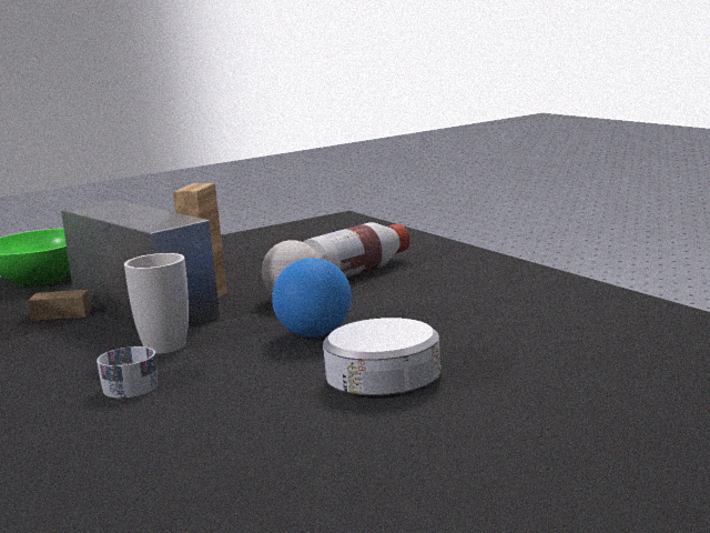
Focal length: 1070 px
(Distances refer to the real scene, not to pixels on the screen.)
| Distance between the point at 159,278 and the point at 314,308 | 12.8 centimetres |
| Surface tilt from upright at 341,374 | 0 degrees |
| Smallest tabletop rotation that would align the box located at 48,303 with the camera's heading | 88 degrees |
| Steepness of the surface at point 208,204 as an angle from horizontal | 90 degrees |
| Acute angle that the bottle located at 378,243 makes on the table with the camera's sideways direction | 42 degrees |
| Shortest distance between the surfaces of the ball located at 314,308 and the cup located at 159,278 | 7.0 centimetres |
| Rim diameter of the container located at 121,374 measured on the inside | 4.1 centimetres |
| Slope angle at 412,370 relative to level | 90 degrees |
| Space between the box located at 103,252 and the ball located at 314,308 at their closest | 8.0 centimetres |
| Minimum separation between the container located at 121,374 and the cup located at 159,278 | 5.0 centimetres |
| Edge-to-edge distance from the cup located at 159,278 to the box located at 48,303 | 11.8 centimetres |
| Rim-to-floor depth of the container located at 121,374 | 1.9 centimetres |
